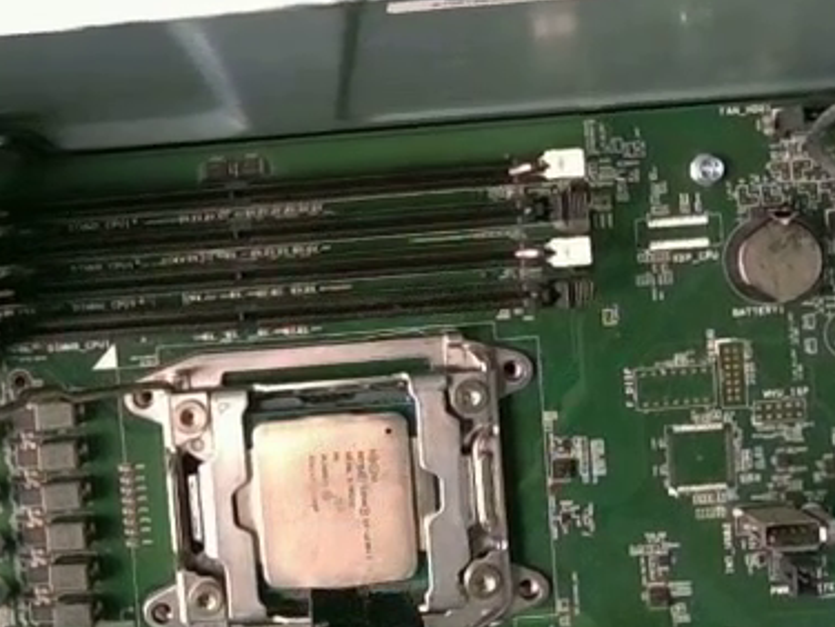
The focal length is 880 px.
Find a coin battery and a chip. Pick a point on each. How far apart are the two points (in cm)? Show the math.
Coin battery: at (778, 254), depth: about 21.3 cm
Chip: at (336, 492), depth: about 21.5 cm
Difference across the image: about 12.3 cm
Depth difference = 21.5 - 21.3 = 0.2 cm
Straight-line distance = sqrt(difference across the image^2 + depth difference^2) = sqrt(12.3^2 + 0.2^2) = 12.3 cm
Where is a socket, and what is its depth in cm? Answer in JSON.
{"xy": [169, 470], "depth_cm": 21.8}
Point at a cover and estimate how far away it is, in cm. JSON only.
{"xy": [454, 479], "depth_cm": 21.6}
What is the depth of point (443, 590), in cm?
21.6
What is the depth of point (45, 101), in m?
0.182
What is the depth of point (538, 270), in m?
0.217
